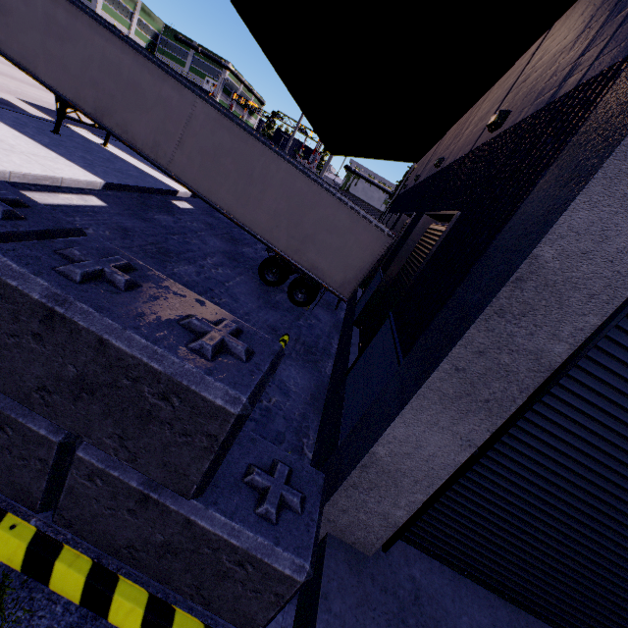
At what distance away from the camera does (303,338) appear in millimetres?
9625

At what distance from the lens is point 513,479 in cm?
307

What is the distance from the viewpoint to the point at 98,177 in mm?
9500

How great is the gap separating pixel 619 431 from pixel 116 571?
4326mm

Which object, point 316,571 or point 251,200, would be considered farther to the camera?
point 251,200

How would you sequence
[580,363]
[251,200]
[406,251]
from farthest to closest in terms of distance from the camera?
[251,200] → [406,251] → [580,363]

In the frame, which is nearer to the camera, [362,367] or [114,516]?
[114,516]

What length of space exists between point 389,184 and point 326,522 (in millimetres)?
71209

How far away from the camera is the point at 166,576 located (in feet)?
8.14

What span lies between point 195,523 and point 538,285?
2925mm

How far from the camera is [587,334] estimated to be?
220 centimetres

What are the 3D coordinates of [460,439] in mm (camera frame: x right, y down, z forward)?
(1217, 1038, 2605)

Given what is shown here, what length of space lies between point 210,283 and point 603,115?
28.0ft

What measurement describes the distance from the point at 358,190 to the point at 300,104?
195 ft

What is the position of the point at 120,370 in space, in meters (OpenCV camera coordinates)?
(-1.20, 0.35, 1.94)

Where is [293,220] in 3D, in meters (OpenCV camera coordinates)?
(-0.67, -3.13, 10.48)

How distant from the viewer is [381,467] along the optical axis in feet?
9.25

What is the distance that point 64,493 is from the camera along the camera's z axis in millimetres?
2375

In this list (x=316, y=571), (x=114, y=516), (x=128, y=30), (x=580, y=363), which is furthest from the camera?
(x=128, y=30)

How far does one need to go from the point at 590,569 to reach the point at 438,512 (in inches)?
64.0

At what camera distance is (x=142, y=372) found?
1913mm

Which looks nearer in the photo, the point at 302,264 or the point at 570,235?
the point at 570,235

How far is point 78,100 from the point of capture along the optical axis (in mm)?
10430
